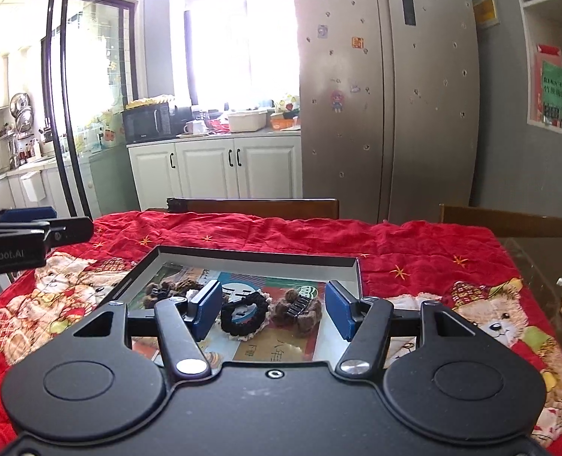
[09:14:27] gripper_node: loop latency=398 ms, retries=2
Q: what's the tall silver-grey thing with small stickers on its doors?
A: a fridge
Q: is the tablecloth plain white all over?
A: no, it's mostly red with patterns
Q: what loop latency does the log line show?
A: 398 ms
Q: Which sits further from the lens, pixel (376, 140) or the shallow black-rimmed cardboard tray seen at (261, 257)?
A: Pixel (376, 140).
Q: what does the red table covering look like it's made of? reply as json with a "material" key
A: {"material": "fabric"}
